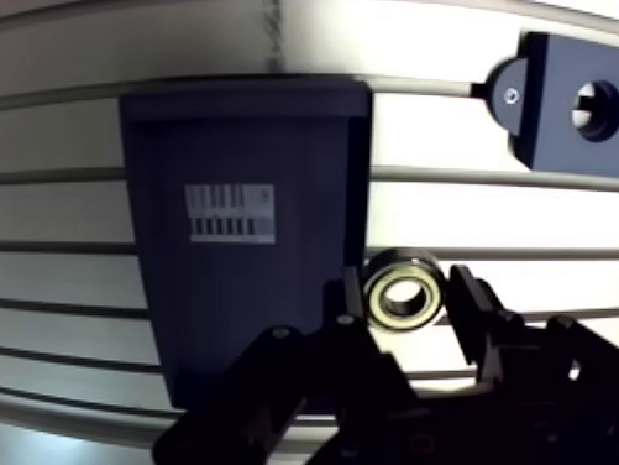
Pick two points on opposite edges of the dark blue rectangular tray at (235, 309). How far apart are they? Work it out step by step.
True size ≈ 12.7 cm
Opposite edges: (138, 250), (365, 222)
Size in pixels = √((365 − 138)² + (250 − 222)²) = 229 px
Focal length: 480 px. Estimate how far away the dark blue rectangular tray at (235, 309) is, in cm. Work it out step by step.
Depth = focal length × true size ÷ size in pixels = 480 × 12.7 ÷ 229 = 26.6 cm
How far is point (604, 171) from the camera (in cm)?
23.3
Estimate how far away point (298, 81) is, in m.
0.228
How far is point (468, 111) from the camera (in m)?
0.246
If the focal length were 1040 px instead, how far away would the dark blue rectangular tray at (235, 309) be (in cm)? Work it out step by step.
Depth = focal length × true size ÷ size in pixels = 1040 × 12.7 ÷ 229 = 57.7 cm
